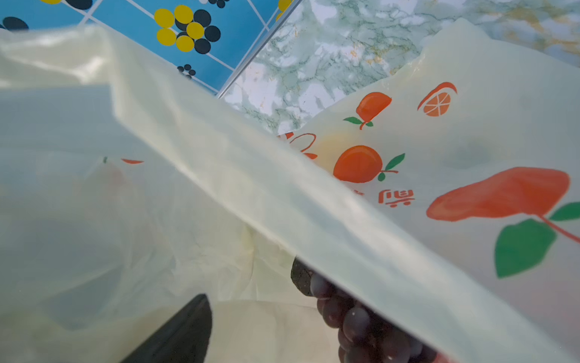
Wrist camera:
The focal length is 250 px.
- dist the surface at (362, 42) to the surface at (101, 5): 14.8 inches
- the surface at (101, 5) camera distance: 15.7 inches
- the surface at (418, 43) → the surface at (447, 18) length: 1.6 inches
- sensor-to-surface at (267, 56) distance: 17.0 inches
- closer: the surface at (280, 98) or the surface at (418, 43): The surface at (418, 43)
- farthest of the surface at (362, 42) and the surface at (447, 18): The surface at (362, 42)
- the surface at (379, 47) range from camera: 12.2 inches
